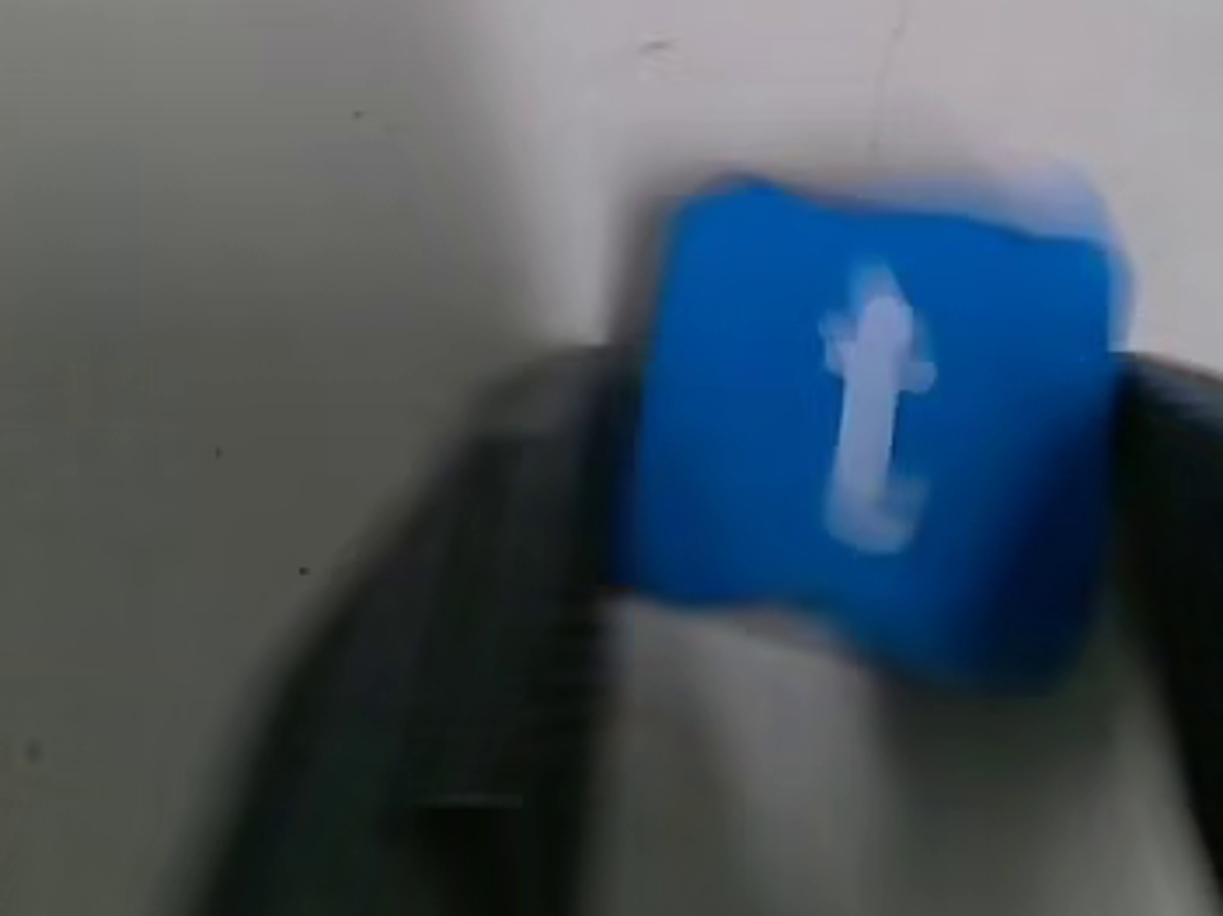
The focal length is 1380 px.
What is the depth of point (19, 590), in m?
0.10
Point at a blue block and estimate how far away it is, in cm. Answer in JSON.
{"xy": [876, 423], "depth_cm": 9.4}
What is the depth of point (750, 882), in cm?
9.2
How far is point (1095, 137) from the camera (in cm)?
11.2
